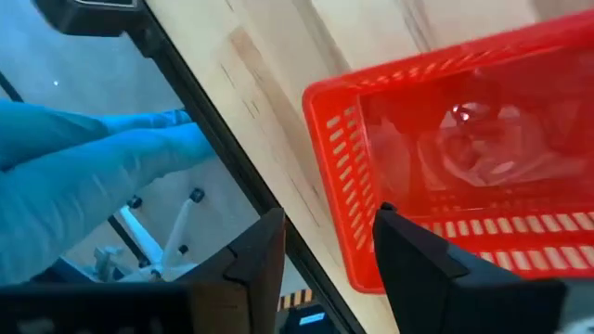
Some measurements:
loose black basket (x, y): Not in view.
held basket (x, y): Not visible.
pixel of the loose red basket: (445, 159)
